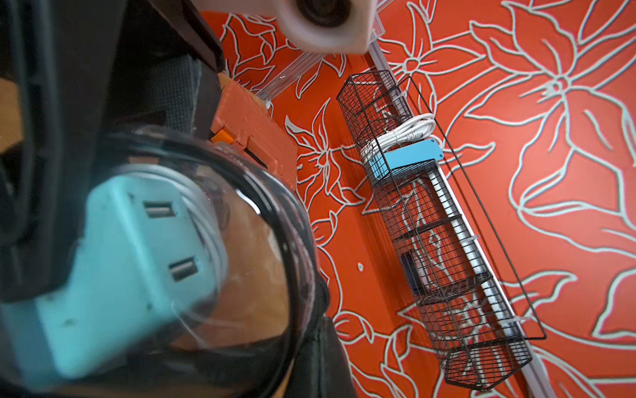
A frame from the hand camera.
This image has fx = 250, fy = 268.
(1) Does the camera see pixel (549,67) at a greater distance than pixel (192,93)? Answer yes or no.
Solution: yes
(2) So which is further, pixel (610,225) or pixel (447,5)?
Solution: pixel (447,5)
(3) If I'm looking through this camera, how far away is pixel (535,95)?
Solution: 49.8 cm
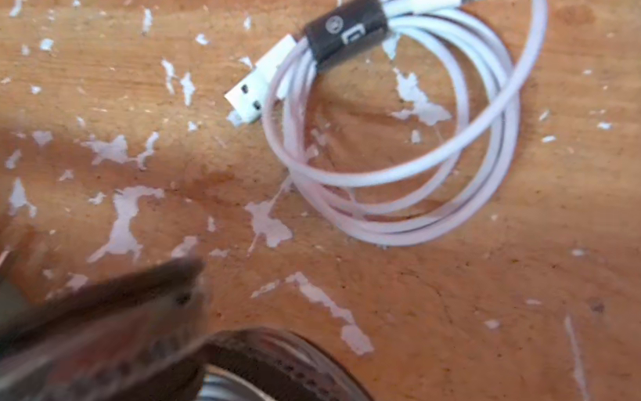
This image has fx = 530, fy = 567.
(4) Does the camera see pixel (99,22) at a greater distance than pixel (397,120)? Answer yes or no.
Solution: yes
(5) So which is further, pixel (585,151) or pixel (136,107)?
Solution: pixel (136,107)
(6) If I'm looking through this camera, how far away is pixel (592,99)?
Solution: 15.3 cm
